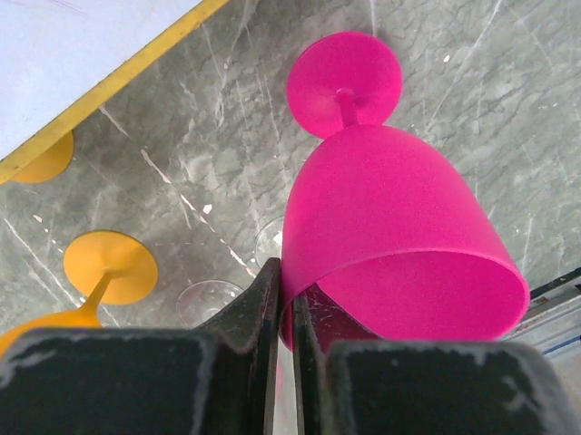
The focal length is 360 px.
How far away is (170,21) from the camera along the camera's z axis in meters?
0.143

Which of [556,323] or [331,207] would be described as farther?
[556,323]

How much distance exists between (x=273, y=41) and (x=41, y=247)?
0.783 feet

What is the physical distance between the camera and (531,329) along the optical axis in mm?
375

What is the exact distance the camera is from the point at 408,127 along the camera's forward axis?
259 millimetres

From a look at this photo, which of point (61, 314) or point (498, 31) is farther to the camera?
point (498, 31)

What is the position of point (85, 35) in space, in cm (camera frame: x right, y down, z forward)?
(-7.5, -6.8, 12.9)

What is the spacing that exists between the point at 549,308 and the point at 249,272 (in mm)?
316

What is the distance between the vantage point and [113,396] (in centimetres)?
3.3

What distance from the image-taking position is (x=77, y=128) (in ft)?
0.786

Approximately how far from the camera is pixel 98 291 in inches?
10.41

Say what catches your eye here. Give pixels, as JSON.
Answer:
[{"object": "wine glass", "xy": [386, 218]}]

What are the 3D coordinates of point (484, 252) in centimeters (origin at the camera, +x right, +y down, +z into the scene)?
(5.3, 0.9, 9.7)

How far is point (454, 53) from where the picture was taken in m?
0.238

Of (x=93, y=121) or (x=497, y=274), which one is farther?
(x=93, y=121)

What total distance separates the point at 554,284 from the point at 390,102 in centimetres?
28.3

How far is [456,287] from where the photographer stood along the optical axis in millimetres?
144

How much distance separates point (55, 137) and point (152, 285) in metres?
0.201
